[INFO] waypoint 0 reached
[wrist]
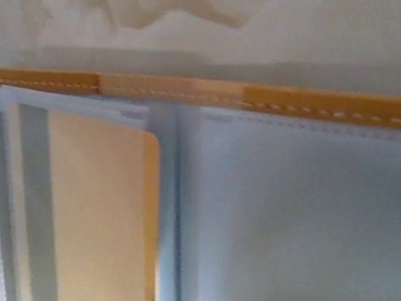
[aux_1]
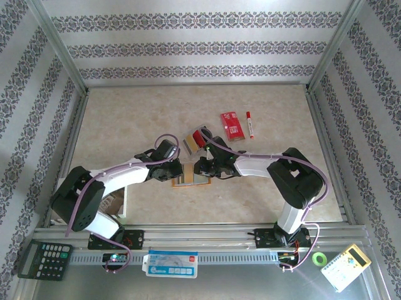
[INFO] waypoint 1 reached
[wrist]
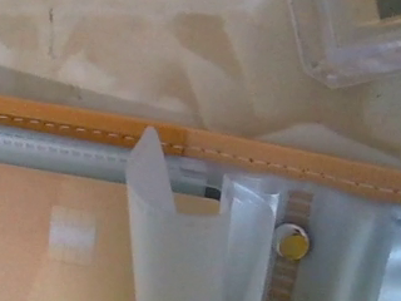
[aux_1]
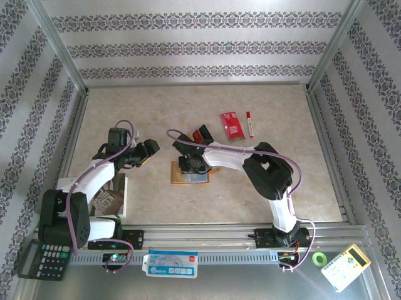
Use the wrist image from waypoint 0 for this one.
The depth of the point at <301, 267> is 0.092 metres.
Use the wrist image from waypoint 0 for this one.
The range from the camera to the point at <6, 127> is 0.145 metres.
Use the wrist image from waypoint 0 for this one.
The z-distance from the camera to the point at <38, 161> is 0.132 metres.
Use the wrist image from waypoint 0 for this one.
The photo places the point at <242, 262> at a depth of 0.099 metres.
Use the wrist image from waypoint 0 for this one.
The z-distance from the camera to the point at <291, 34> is 0.089 metres.
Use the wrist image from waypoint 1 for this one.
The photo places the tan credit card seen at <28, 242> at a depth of 0.091 metres.
